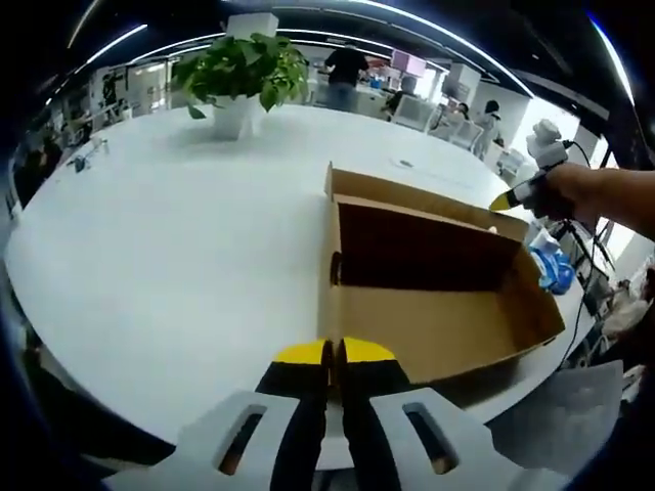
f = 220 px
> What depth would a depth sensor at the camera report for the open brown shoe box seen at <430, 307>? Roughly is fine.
roughly 0.23 m
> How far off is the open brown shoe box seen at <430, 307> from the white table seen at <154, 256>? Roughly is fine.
roughly 0.35 m
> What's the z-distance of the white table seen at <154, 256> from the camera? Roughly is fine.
roughly 0.21 m
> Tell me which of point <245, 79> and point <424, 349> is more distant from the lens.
point <245, 79>
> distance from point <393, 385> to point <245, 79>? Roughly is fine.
roughly 0.54 m
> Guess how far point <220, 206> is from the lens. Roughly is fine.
roughly 0.30 m
